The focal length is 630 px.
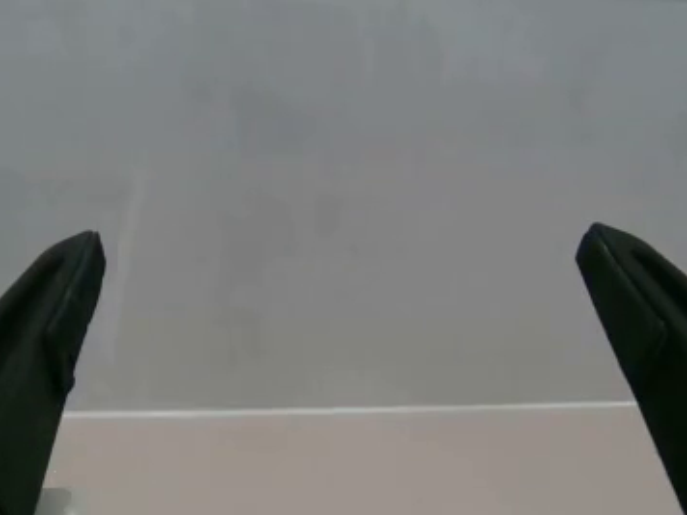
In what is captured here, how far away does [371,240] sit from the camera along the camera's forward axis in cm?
50.5

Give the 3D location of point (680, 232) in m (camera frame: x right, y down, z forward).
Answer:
(0.284, -0.020, 0.554)

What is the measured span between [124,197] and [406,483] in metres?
0.35

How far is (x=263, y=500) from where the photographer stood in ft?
1.73

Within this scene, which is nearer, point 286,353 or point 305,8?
point 305,8

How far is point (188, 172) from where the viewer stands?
460mm

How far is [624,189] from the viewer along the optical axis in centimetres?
52.2

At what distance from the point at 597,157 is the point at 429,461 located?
302 mm

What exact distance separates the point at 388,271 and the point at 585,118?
18.6 cm

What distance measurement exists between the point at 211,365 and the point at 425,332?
0.19 m

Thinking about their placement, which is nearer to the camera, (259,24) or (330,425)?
(259,24)

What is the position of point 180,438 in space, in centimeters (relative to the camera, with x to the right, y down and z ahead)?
(-15.1, 16.8, 56.6)

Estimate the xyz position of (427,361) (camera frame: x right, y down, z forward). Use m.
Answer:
(0.075, 0.096, 0.581)

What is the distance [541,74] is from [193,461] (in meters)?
0.42

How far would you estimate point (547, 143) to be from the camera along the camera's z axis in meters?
0.49

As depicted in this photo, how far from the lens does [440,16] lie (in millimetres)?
425

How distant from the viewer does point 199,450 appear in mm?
557

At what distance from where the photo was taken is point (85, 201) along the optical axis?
0.46 metres

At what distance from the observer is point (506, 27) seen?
17.17 inches

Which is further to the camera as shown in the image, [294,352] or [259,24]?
[294,352]

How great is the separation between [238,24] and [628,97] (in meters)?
0.29
